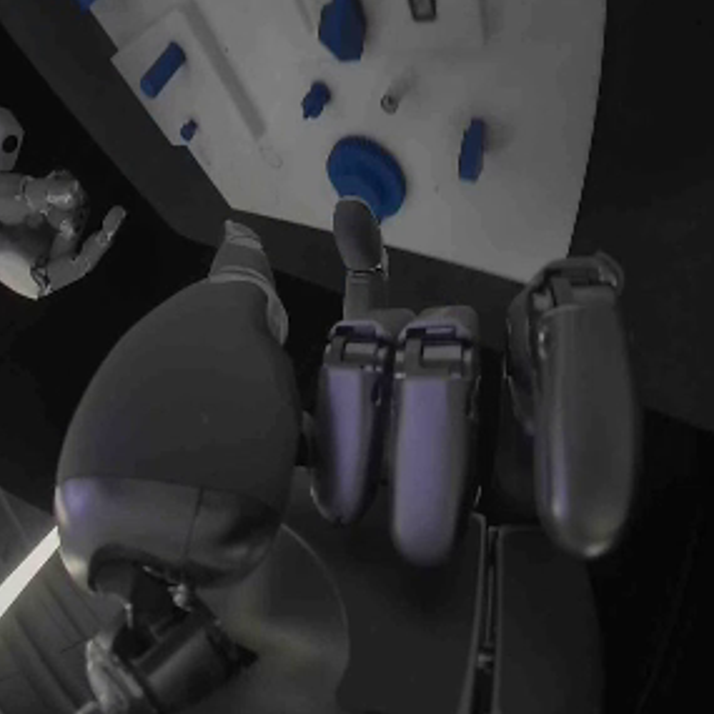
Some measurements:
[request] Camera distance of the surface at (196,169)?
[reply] 366 mm.
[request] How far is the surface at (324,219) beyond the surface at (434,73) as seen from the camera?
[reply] 173 mm.
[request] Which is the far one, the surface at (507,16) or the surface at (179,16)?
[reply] The surface at (179,16).
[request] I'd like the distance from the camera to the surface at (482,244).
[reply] 238 mm.
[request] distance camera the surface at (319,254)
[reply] 397 mm.
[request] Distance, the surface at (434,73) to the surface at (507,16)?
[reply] 48 mm.
